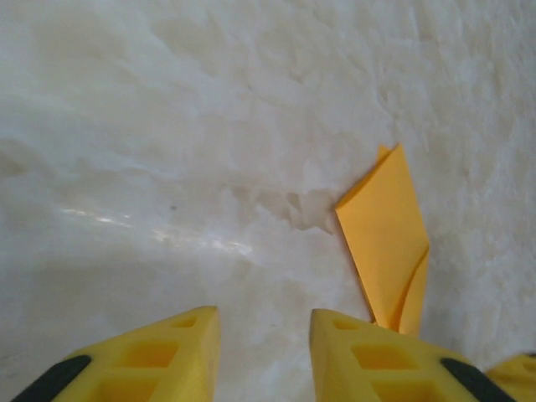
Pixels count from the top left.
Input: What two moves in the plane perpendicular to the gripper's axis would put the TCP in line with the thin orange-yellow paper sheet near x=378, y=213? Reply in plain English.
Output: Move 82 millimeters right and 38 millimeters down.
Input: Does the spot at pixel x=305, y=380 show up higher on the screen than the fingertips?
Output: No.
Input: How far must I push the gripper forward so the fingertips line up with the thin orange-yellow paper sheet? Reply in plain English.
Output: 141 millimeters.
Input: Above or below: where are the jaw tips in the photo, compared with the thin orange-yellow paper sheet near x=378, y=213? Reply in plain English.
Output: The jaw tips appear below the thin orange-yellow paper sheet near x=378, y=213 in the photo.
